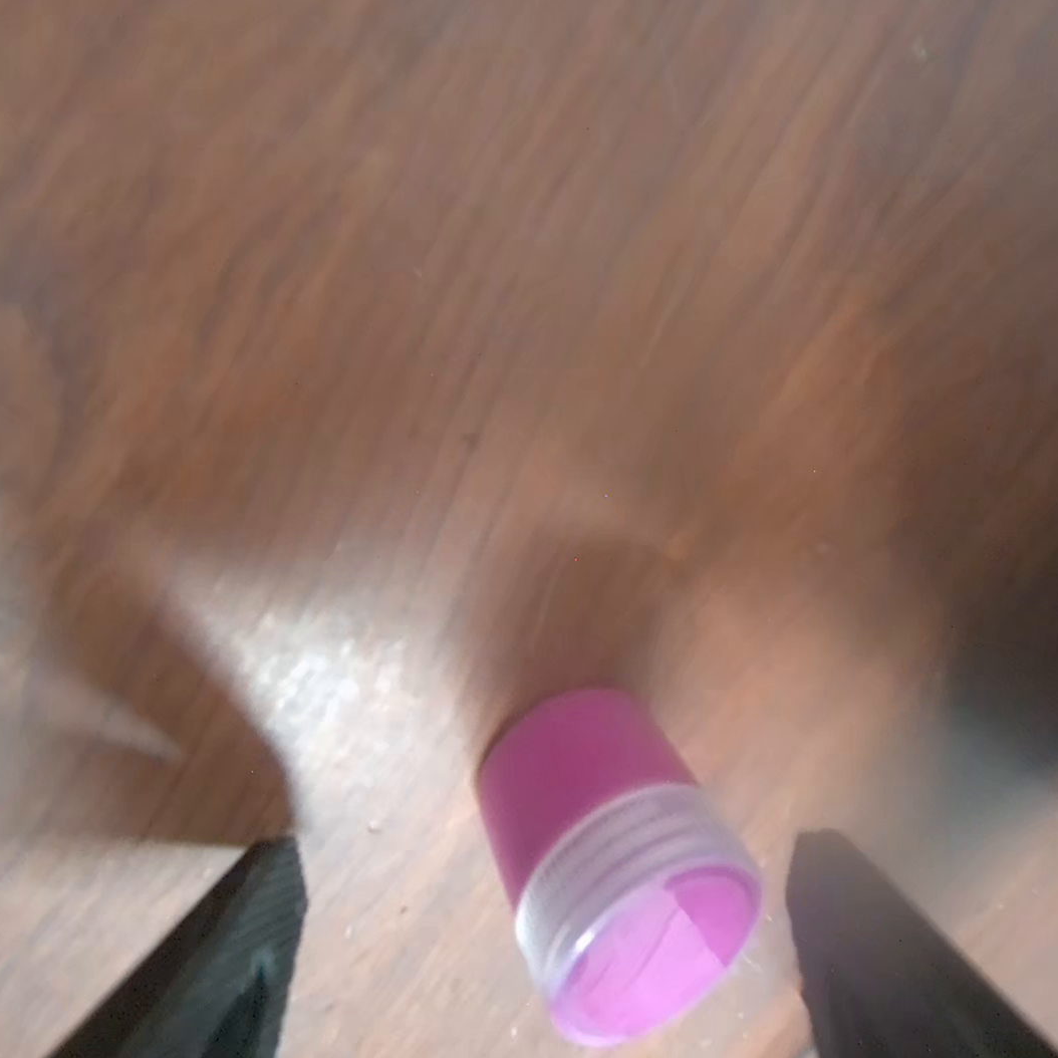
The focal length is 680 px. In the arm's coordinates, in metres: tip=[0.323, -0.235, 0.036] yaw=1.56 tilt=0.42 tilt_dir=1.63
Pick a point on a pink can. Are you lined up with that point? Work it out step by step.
Pink can: pixel (578, 776)
Going straight down, the gripper lands at: (552, 855)
Gap right in the image ≈ 0.006 m
Gap up in the image ≈ 0.010 m
Image right, in the arm's axes = (cos(yaw), sin(yaw)) = (cos(1.56), sin(1.56)) = (0.011, 1.000)
Image up, in the arm's axes = (-sin(yaw), cos(yaw)) = (-1.000, 0.011)
Move = gap right × image right + gap up × image up = 0.006 × (0.011, 1.000) + 0.010 × (-1.000, 0.011) = (-0.010, 0.006) m
New position = tip + move = (0.323, -0.235) + (-0.010, 0.006) = (0.313, -0.229) m
Distance to move = √((-0.010)² + 0.006²) = 0.012 m
Lined up (within 0.02 m)? 0.012 < 0.02, so yes
